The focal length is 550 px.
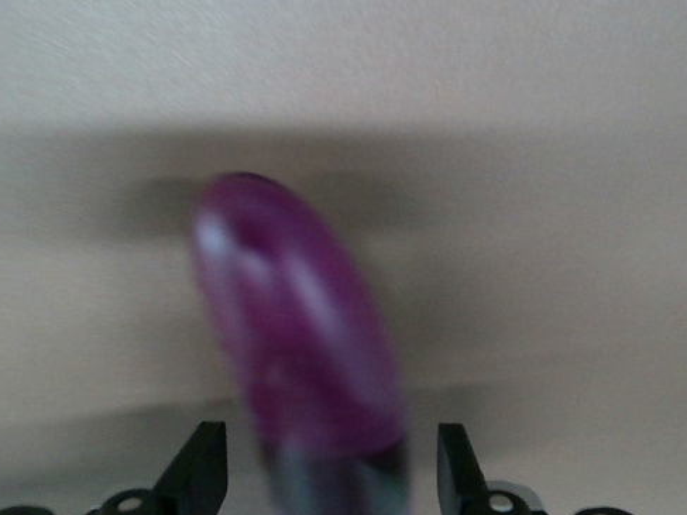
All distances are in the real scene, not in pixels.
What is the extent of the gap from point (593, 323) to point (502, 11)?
10.4cm

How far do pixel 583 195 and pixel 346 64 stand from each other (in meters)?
0.083

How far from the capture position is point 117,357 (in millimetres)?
155

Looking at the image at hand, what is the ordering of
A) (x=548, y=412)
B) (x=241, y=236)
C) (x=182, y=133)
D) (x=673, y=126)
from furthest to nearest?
(x=548, y=412) → (x=673, y=126) → (x=182, y=133) → (x=241, y=236)

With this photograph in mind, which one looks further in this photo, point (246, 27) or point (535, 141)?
point (535, 141)

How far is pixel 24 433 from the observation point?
0.157 metres

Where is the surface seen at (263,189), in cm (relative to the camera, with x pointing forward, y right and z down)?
(12.1, -1.8, -1.5)

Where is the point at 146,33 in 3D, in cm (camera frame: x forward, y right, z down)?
(13.1, -4.7, -5.4)

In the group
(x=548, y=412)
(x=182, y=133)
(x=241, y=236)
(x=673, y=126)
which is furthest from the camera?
(x=548, y=412)

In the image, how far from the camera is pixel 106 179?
5.51 inches

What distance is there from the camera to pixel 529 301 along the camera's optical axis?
0.173 metres

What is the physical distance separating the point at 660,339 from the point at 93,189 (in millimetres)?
184

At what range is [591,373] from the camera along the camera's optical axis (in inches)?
7.30

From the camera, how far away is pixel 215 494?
150 mm

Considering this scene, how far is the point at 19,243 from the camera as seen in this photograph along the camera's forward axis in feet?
0.463

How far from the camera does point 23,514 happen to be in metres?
0.110

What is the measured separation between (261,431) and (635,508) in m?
0.160

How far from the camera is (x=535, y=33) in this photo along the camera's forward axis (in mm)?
147

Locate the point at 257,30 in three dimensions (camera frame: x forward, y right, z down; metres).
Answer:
(0.135, -0.021, -0.057)

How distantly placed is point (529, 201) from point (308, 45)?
7.9cm

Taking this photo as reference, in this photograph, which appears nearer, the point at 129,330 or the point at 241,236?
the point at 241,236

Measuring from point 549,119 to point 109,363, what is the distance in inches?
5.63
